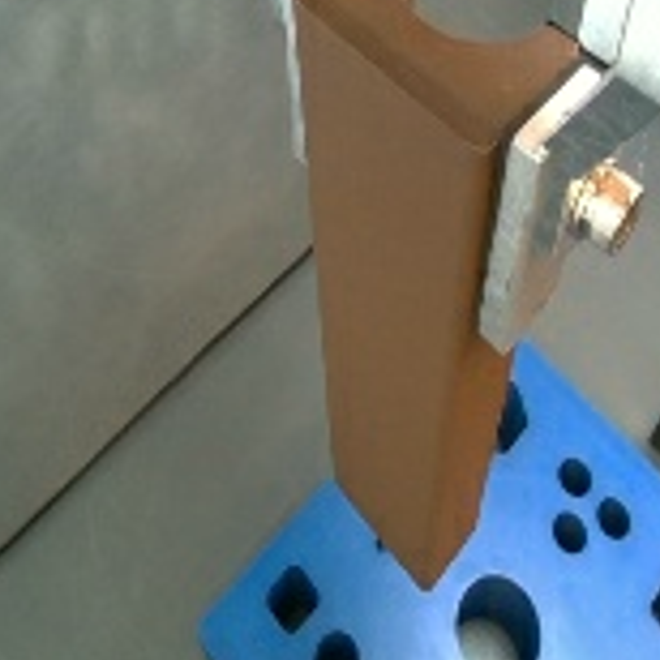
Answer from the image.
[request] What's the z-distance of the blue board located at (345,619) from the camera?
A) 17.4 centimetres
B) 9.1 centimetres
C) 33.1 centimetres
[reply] C
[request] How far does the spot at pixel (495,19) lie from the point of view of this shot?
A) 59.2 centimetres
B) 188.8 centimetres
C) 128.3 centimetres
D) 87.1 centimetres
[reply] A
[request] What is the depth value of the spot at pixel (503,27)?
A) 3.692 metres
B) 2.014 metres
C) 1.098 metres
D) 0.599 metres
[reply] D
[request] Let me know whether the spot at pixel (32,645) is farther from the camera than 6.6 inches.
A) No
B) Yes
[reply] B
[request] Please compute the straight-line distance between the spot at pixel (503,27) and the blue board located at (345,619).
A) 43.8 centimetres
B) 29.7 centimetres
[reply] A
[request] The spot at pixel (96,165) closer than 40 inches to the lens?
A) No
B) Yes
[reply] B
